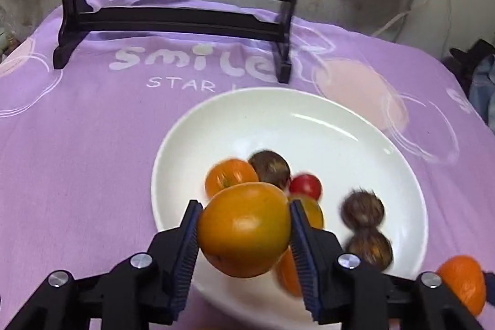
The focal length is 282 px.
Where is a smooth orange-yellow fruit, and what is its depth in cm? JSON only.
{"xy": [244, 235], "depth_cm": 9.6}
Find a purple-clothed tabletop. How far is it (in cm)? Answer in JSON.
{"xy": [43, 149], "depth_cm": 24.0}
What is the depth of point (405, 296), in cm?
6.5
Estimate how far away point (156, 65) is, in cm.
35.8
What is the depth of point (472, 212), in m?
0.268
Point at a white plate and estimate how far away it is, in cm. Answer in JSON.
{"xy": [340, 131], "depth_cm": 31.5}
